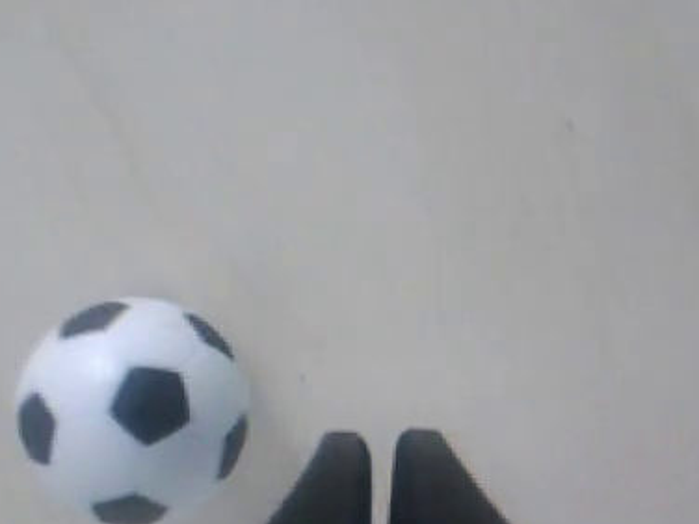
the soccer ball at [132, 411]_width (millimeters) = 32
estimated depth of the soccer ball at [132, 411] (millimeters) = 127
